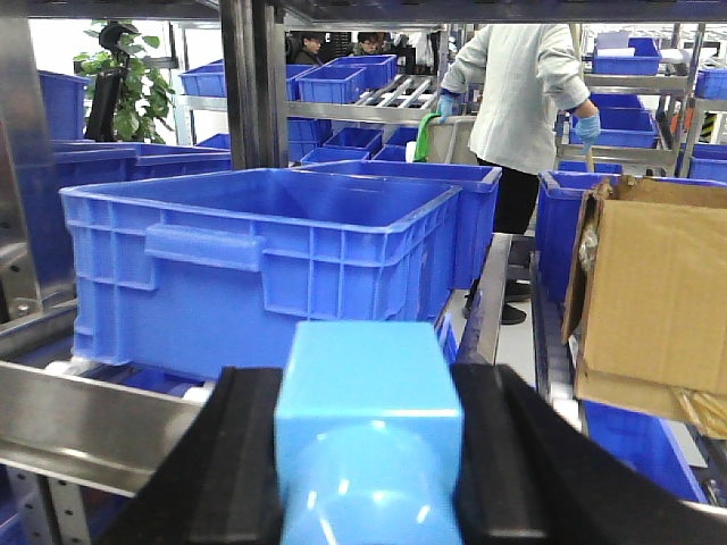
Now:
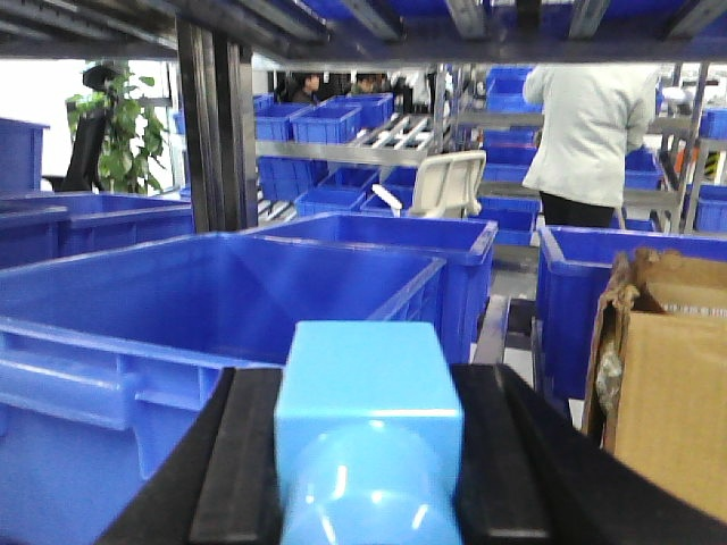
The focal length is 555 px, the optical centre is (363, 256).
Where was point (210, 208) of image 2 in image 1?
[247, 153]
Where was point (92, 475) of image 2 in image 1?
[223, 314]
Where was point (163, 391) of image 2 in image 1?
[281, 248]
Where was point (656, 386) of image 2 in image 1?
[621, 251]
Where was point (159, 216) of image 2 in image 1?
[204, 159]
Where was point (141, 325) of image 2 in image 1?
hidden
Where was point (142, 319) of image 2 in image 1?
hidden
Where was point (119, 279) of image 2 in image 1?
[202, 197]
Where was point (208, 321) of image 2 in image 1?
hidden
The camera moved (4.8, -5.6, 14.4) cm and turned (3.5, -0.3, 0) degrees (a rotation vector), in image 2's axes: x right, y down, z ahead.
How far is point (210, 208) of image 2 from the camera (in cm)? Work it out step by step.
In image 1: (247, 153)
Lens distortion: small
Without the rotation = (247, 153) rotated by (-3.5, 0.3, 0) degrees = (251, 188)
Parallax in x = 251 - 210 = 41 px
Pixels from centre = 251 - 363 = -112 px
Depth = (focal length * move right - pixels from centre * move ahead) / parallax = (555 * 4.8 - (-112) * 14.4) / 41 = (2664 - (-1612.8)) / 41 = 4276.8 / 41 = 104.3 cm
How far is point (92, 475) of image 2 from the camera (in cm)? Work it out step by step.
In image 1: (223, 314)
Lens distortion: small
Without the rotation = (223, 314) rotated by (-3.5, 0.3, 0) degrees = (225, 348)
Parallax in x = 225 - 92 = 133 px
Pixels from centre = 225 - 363 = -138 px
Depth = (focal length * move right - pixels from centre * move ahead) / parallax = (555 * 4.8 - (-138) * 14.4) / 133 = (2664 - (-1987.2)) / 133 = 4651.2 / 133 = 35.0 cm
